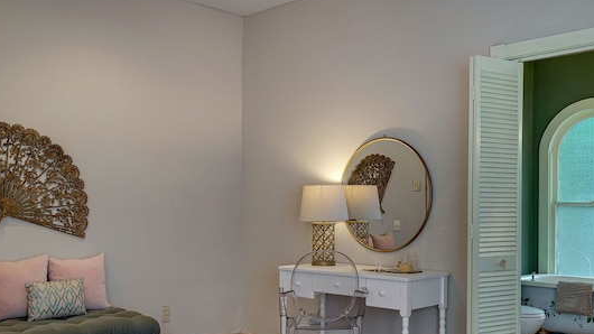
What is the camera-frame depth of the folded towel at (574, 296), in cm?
546.1
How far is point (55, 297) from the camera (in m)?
4.074
